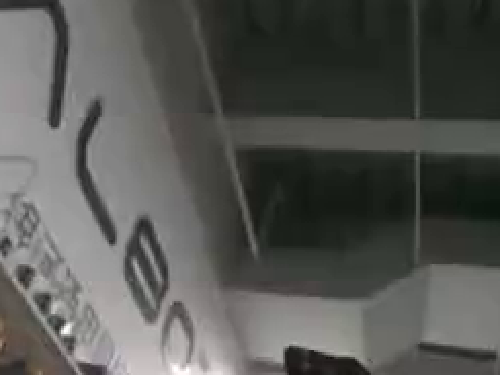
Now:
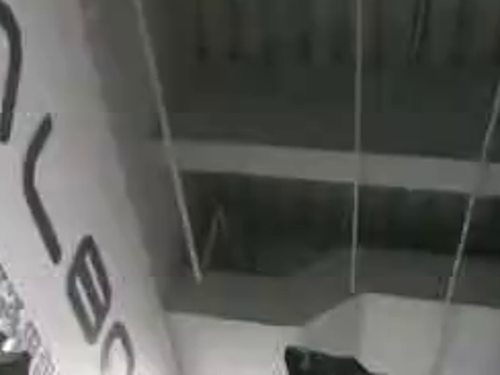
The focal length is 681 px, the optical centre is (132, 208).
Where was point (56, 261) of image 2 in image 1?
[112, 243]
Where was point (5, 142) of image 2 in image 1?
[55, 127]
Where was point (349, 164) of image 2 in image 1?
[409, 132]
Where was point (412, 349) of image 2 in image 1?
[484, 320]
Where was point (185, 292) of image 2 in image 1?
[244, 269]
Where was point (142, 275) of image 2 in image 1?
[200, 254]
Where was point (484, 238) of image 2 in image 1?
out of view
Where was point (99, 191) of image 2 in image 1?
[153, 171]
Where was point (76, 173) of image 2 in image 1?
[129, 154]
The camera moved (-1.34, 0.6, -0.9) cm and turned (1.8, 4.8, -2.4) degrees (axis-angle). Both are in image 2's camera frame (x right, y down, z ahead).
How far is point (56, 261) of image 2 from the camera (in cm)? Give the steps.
Same point in image 1: (112, 243)
Lens distortion: small
With the camera's turn undone = (112, 243) rotated by (-1.8, -4.8, 2.4) degrees = (53, 263)
Disparity in x = 53 − 56 = -3 px, too small to triangulate
Depth ≈ 342.4 cm
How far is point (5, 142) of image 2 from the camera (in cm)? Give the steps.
Same point in image 1: (55, 127)
Lens distortion: small
With the camera's turn undone = (55, 127) rotated by (-1.8, -4.8, 2.4) degrees = (0, 143)
Disparity in x = 0 − 5 = -5 px, too small to triangulate
Depth ≈ 278.2 cm
